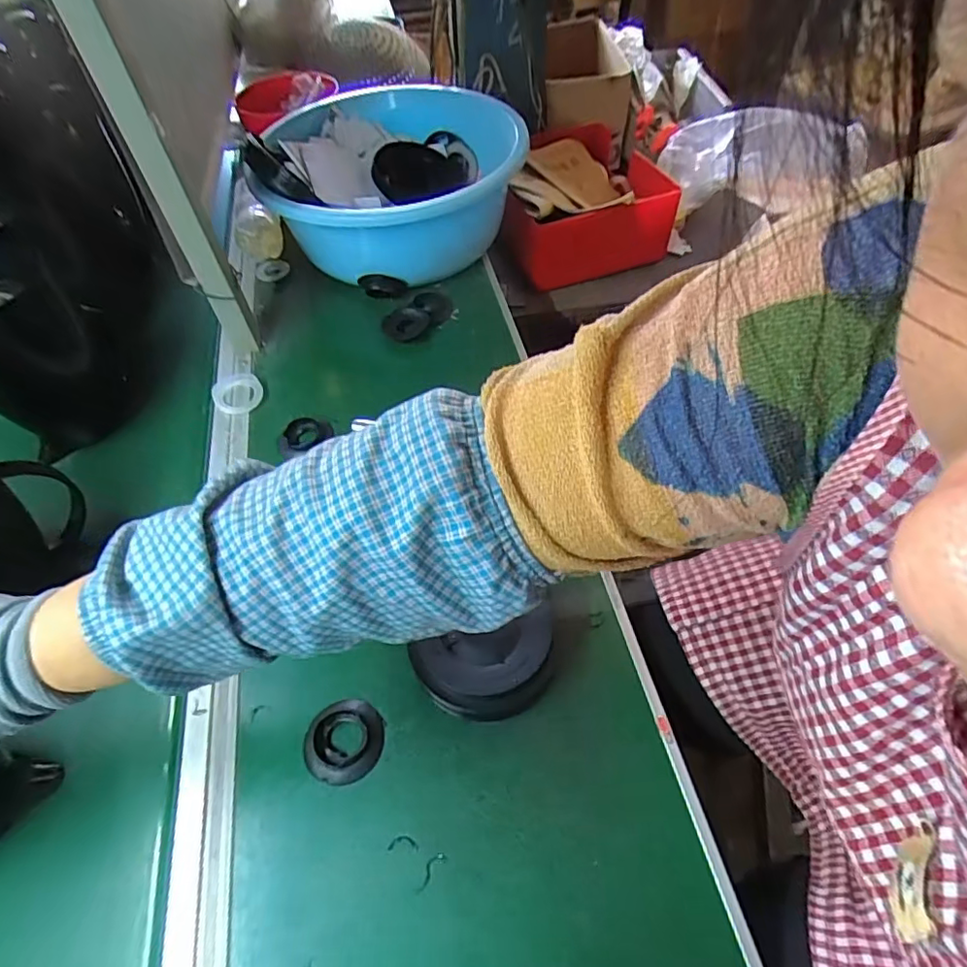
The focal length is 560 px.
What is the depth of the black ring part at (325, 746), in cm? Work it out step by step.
Edges: (345, 699), (345, 785)
Actual span ≈ 6.8 cm
Apparent span = 785 − 699 = 86 px
Distance from the camera = focal length × actual span ÷ apparent span = 560 × 6.8 ÷ 86 = 44.3 cm
